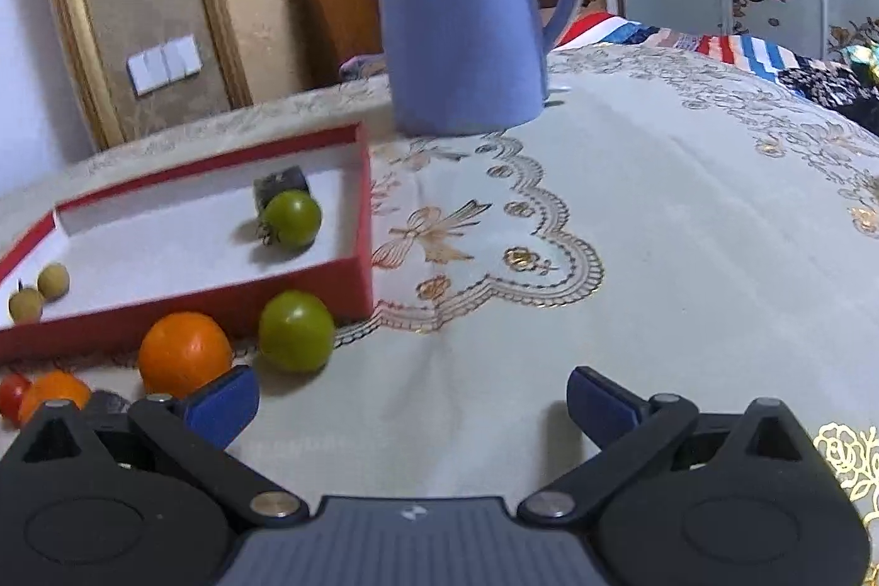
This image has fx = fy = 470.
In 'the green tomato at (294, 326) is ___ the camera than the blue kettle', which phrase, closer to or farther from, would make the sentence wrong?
Farther from.
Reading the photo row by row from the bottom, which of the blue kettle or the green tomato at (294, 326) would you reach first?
The green tomato.
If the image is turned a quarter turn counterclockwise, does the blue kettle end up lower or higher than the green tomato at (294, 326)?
Higher.
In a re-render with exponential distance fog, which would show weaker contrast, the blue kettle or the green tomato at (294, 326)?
The blue kettle.
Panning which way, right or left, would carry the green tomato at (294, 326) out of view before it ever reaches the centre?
Right.
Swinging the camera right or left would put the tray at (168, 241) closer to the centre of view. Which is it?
Left.
